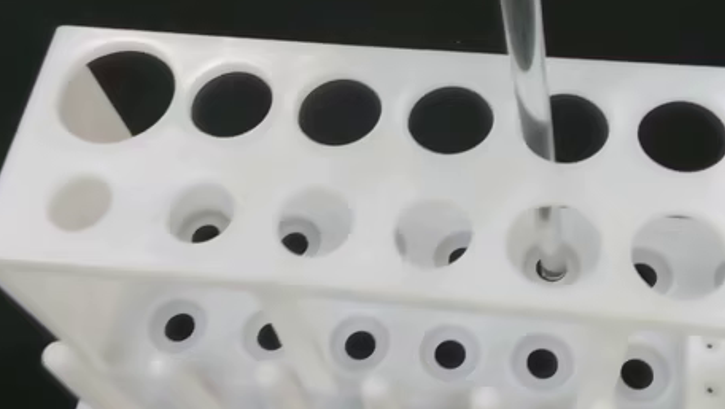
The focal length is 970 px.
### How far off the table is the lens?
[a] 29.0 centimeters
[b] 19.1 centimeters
a

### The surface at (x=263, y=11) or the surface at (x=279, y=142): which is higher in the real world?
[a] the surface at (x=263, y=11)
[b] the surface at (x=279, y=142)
b

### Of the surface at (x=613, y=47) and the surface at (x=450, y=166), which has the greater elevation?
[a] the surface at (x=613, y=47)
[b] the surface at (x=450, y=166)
b

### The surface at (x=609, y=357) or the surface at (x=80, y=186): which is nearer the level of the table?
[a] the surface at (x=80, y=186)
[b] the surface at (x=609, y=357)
b

